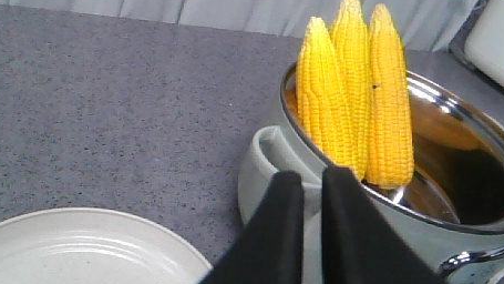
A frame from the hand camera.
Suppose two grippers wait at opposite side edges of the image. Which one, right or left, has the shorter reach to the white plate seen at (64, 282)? left
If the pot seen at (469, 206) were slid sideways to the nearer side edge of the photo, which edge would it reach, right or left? right
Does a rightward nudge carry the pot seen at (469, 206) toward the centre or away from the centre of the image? away from the centre
